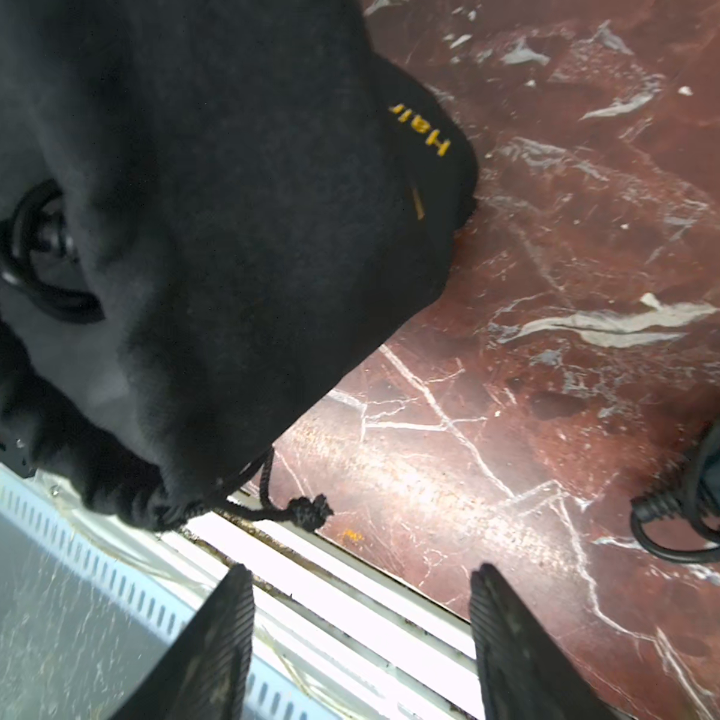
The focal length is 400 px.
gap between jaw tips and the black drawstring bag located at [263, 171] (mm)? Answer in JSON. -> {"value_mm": 95}
